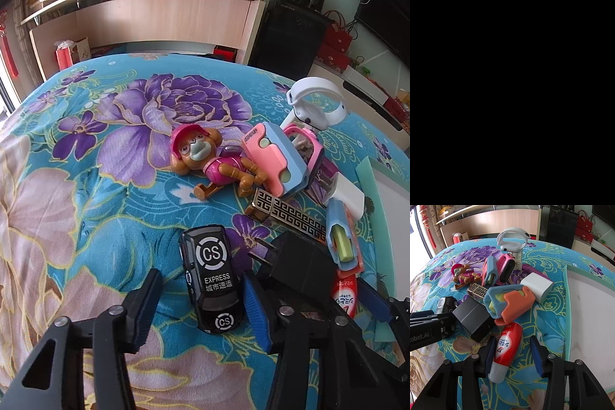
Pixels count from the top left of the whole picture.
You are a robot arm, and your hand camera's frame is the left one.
> What's the camera depth reading for the black toy car at [211, 278]?
It's 0.105 m away.
> What's the camera depth reading for point [53, 246]?
The depth is 0.115 m.
> Compute the norm of the vector from the black toy car at [211, 278] to point [60, 260].
Approximately 0.113 m.
> How long would a straight line from point [111, 75] to point [249, 180] be?
Close to 0.293 m.
> From this vantage point, how far off is point [263, 93]?
It's 0.251 m away.
> Estimate depth: point [196, 304].
It's roughly 0.104 m from the lens.
> Measured from the camera, is point [111, 75] farther than point [60, 260]? Write 1 for yes and 0 for no.
1
